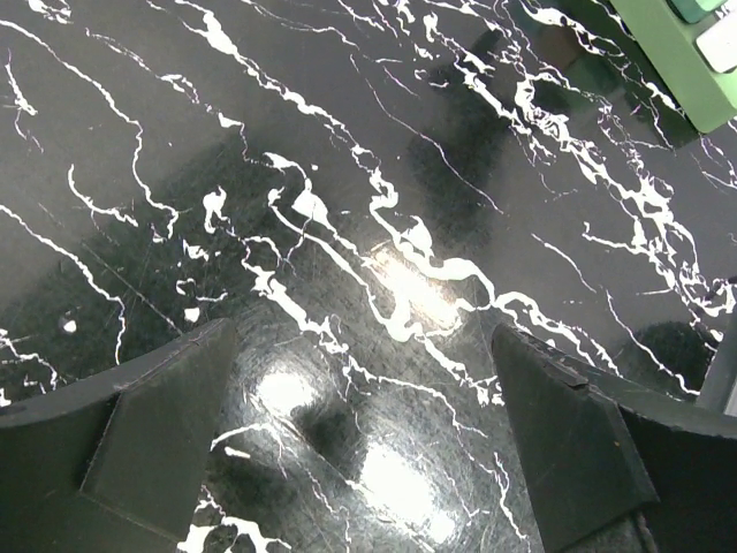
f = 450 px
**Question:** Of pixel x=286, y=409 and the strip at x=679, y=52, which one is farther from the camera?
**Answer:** The strip at x=679, y=52.

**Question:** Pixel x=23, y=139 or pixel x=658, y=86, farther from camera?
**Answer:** Pixel x=658, y=86.

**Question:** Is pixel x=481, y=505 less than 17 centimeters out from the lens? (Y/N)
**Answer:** N.

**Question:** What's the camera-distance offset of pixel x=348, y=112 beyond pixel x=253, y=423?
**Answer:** 5.6 centimeters.

